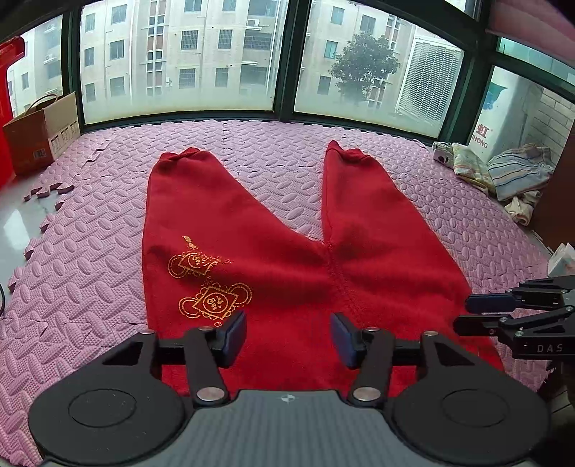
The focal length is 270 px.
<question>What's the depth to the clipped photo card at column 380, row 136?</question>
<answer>I can't see the clipped photo card here.</answer>
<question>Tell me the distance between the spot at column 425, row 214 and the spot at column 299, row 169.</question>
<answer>22.4 cm</answer>
